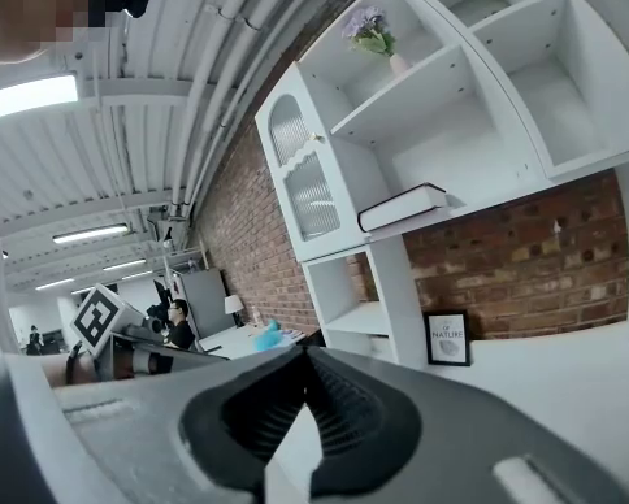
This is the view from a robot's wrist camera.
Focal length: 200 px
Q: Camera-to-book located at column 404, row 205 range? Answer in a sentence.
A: The book located at column 404, row 205 sits about 0.382 meters away.
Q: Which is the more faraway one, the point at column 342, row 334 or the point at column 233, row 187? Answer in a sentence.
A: The point at column 233, row 187, it's more distant.
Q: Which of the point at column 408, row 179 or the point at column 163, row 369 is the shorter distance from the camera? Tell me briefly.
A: Going with the point at column 163, row 369.
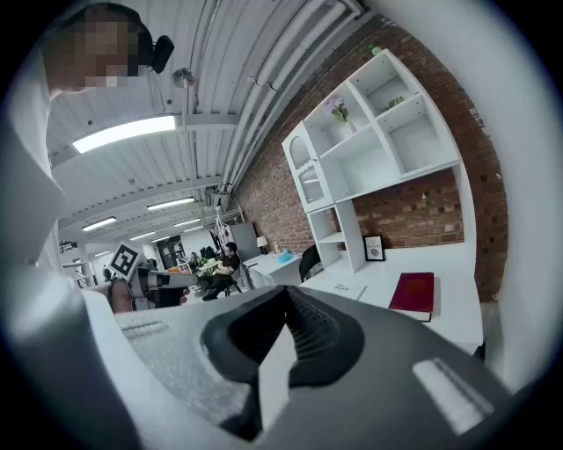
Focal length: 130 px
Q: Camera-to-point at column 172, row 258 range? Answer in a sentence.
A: The point at column 172, row 258 sits about 3.843 meters away.
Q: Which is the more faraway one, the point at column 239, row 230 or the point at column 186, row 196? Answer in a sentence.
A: The point at column 186, row 196, it's more distant.
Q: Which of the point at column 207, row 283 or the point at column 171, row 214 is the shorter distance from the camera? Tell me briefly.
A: Going with the point at column 207, row 283.
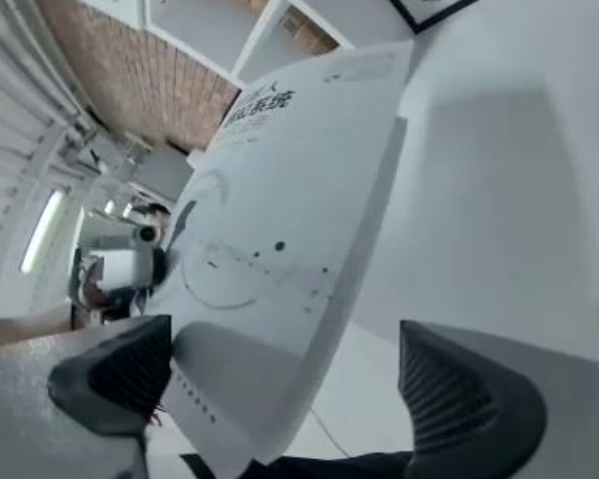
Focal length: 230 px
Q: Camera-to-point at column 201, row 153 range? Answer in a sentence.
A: The point at column 201, row 153 sits about 1.906 meters away.
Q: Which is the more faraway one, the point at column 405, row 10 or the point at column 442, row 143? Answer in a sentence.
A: The point at column 405, row 10, it's more distant.
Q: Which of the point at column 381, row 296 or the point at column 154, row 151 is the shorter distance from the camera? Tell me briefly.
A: Going with the point at column 381, row 296.
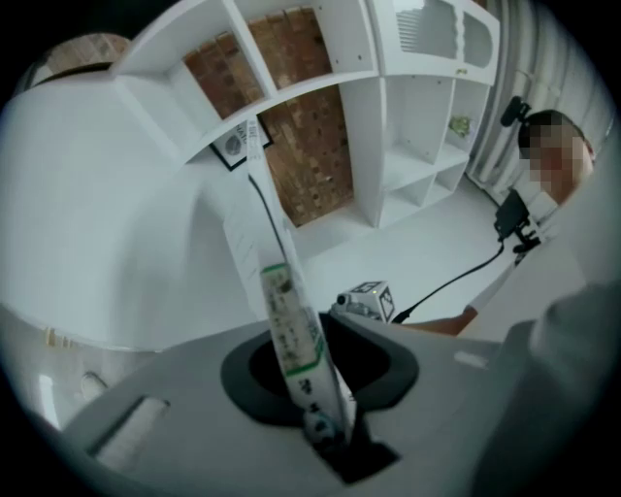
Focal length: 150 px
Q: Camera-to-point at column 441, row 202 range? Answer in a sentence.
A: The point at column 441, row 202 sits about 1.084 meters away.
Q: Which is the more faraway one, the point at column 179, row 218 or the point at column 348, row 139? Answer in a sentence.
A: The point at column 348, row 139, it's more distant.
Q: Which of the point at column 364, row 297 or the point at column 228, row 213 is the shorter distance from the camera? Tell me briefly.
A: Going with the point at column 364, row 297.
